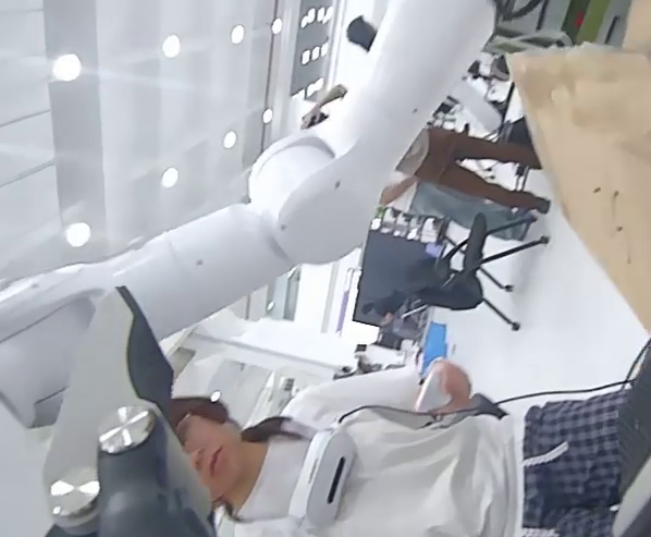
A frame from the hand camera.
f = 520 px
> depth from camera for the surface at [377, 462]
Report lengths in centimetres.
Approximately 89.2 centimetres.
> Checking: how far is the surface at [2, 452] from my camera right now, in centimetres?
Approximately 36.7 centimetres.
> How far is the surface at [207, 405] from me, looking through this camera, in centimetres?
Approximately 96.5 centimetres.
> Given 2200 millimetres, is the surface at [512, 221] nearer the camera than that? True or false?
False.
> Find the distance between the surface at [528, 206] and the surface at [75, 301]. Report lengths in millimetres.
Approximately 2691 millimetres.
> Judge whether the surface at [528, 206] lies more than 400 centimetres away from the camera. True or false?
False.
